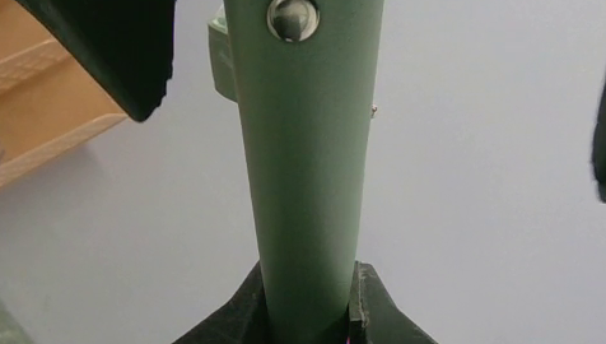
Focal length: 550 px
Question: Q: distance between the spot at (37, 3) and the spot at (401, 214)? Give it in cm. Round it.
Answer: 64

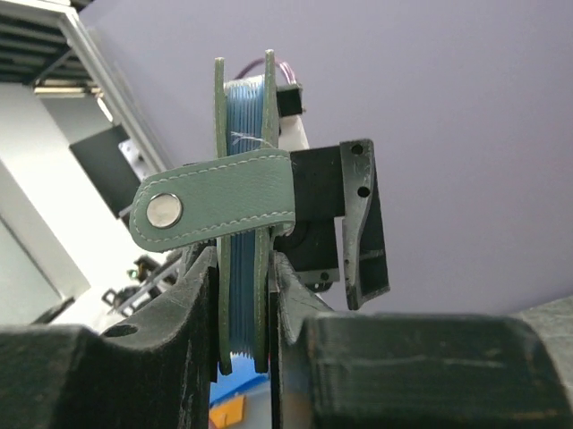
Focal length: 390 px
Question: Q: distance between the spot at (300, 57) and the spot at (568, 313)? Give it in cm. Round it.
Answer: 64

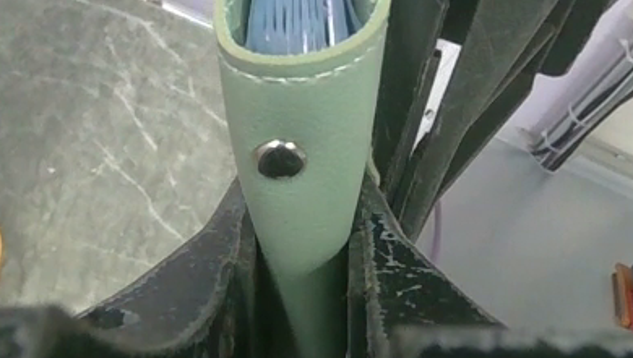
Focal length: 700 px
Question: Q: distance between the spot at (219, 282) and the spot at (265, 136)? Give it in cm. Round it.
Answer: 2

